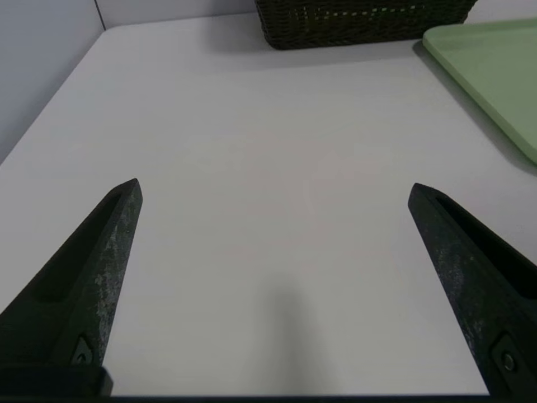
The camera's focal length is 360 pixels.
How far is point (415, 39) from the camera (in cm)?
43.3
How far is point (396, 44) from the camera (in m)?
0.428
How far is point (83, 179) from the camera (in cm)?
29.6
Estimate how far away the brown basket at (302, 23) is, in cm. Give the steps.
True size ≈ 21.2 cm
Edges: (262, 24), (442, 24)
Apparent size = 442 - 262 = 180 px
Depth = focal length * true size / apparent size = 360 * 21.2 / 180 = 42.4 cm
